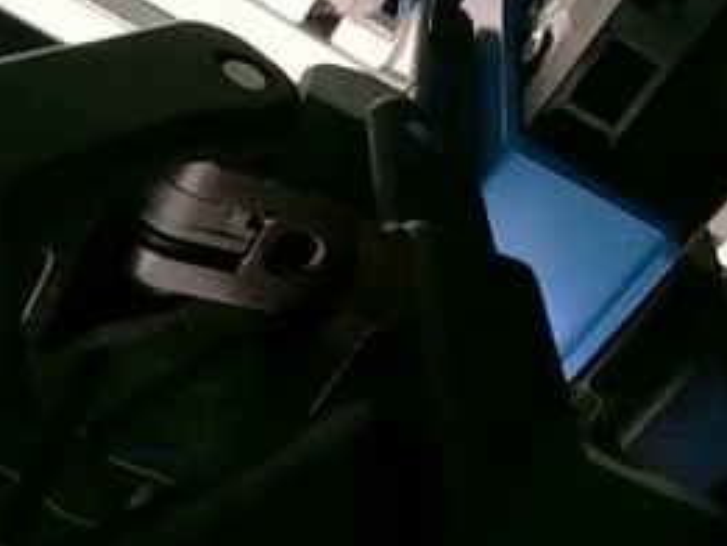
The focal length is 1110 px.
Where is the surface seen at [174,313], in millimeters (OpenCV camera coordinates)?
(-18, 4, 107)

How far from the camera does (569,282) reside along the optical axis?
0.392ft

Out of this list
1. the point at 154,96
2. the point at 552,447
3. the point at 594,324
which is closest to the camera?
the point at 552,447

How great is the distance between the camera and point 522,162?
11.3 centimetres

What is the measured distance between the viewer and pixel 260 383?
0.106 meters

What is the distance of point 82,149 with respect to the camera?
92 mm

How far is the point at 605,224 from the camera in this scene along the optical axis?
114 mm

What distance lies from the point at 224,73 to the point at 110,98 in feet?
0.049

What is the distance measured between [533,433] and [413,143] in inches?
1.76

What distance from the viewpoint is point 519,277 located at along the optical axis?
9.8 centimetres

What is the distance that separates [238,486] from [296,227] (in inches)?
1.66

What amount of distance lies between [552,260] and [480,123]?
2.0cm

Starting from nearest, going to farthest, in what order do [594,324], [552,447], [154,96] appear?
[552,447]
[154,96]
[594,324]

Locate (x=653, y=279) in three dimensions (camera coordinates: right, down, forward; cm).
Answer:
(3.2, 0.1, 12.1)

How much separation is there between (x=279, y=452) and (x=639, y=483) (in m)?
0.029

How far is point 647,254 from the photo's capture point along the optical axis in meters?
0.117

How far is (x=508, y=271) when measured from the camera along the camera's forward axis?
98mm

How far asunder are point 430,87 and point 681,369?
0.148 ft

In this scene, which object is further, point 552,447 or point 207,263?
point 207,263

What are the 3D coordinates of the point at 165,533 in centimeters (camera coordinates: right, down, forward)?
(-1.2, 1.6, 7.1)

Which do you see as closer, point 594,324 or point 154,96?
point 154,96

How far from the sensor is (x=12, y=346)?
7.3cm
